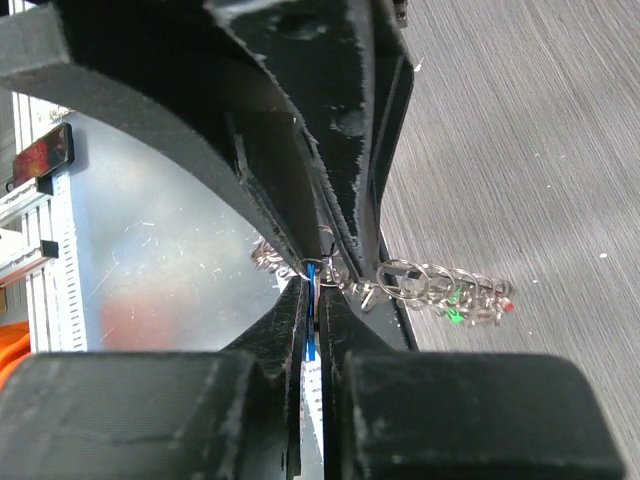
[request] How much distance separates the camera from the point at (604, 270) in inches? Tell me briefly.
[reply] 14.0 in or so.
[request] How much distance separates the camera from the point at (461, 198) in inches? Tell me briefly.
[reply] 16.2 in or so.
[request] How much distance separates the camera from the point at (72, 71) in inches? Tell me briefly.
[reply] 2.7 in or so.
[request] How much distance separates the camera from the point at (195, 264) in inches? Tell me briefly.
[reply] 20.8 in or so.
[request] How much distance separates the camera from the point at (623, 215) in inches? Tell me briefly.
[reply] 14.0 in or so.
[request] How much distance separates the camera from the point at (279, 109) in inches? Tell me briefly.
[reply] 5.5 in or so.
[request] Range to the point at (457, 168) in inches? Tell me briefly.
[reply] Roughly 16.5 in.
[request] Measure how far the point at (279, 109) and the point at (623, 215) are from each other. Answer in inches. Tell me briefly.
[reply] Roughly 14.3 in in a straight line.
